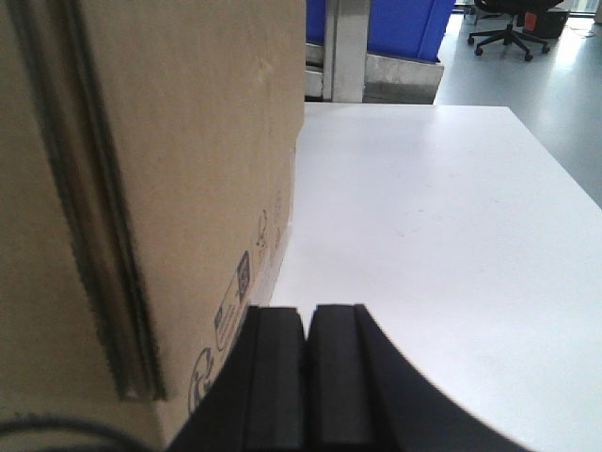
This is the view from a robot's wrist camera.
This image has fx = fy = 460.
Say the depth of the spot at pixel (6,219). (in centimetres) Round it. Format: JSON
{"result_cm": 10}

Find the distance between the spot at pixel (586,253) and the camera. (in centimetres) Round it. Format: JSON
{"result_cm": 41}

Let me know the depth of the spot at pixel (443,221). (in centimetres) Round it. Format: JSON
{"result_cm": 45}

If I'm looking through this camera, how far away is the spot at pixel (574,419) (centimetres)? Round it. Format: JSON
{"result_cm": 28}

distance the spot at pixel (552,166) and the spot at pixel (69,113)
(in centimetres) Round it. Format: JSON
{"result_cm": 56}

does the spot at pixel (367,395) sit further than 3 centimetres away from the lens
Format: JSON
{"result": true}

